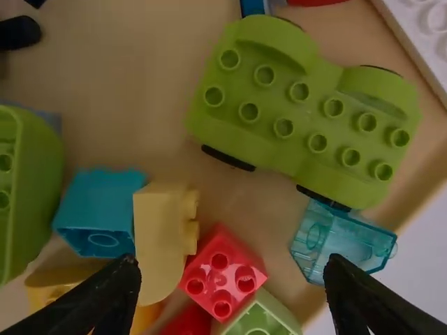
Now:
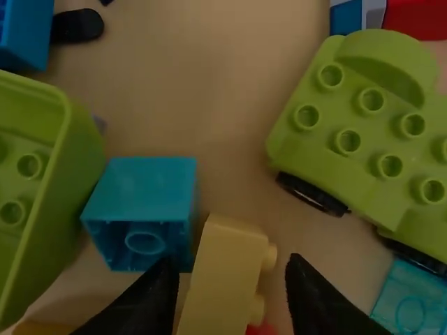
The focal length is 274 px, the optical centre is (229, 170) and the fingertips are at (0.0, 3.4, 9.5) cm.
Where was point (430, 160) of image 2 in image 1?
[317, 118]
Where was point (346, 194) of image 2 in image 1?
[249, 156]
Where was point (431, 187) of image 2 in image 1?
[319, 139]
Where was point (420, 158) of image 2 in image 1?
[310, 116]
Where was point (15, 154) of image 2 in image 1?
out of view
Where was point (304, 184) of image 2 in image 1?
[217, 152]
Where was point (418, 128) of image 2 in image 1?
[306, 93]
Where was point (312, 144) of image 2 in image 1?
[220, 118]
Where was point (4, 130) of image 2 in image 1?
out of view
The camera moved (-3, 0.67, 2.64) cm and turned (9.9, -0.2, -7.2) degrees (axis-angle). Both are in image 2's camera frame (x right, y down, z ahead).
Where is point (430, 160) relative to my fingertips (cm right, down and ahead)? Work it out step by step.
Same point in image 1: (317, 118)
Lens distortion: small
Without the rotation = (317, 118) rotated by (-9.9, 0.2, 7.2) degrees = (320, 177)
Parallax in x = 320 − 430 = -110 px
Pixels from centre = 320 − 229 = 91 px
Depth = (focal length × move right − pixels from centre × move ahead) / parallax = (274 × (-3) − 91 × 2.64) / (-110) = (-822 − 240.24) / (-110) = -1062.24 / (-110) = 9.7 cm
Right of the camera = (x − centre x) × depth / focal length = (430 − 229) × 9.7 / 274 = 7.1 cm
Down from the camera = (y − centre y) × depth / focal length = (160 − 170) × 9.7 / 274 = -0.4 cm
From the fingertips = (right, down, depth) − fingertips = (7.1, -0.4, 9.7) − (0.0, 3.4, 9.5) = (7.1, -3.8, 0.2) cm
Would closing now pinch that exact spot? no
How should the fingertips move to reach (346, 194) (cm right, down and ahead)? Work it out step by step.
Same point in image 1: (249, 156)
Lens distortion: small
Without the rotation = (249, 156) rotated by (-9.9, 0.2, 7.2) degrees = (249, 206)
Parallax in x = 249 − 346 = -97 px
Pixels from centre = 249 − 229 = 20 px
Depth = (focal length × move right − pixels from centre × move ahead) / parallax = (274 × (-3) − 20 × 2.64) / (-97) = (-822 − 52.8) / (-97) = -874.8 / (-97) = 9.0 cm
Right of the camera = (x − centre x) × depth / focal length = (346 − 229) × 9.0 / 274 = 3.8 cm
Down from the camera = (y − centre y) × depth / focal length = (194 − 170) × 9.0 / 274 = 0.8 cm
From the fingertips = (right, down, depth) − fingertips = (3.8, 0.8, 9.0) − (0.0, 3.4, 9.5) = (3.8, -2.6, -0.5) cm
Would closing now pinch that exact spot? no
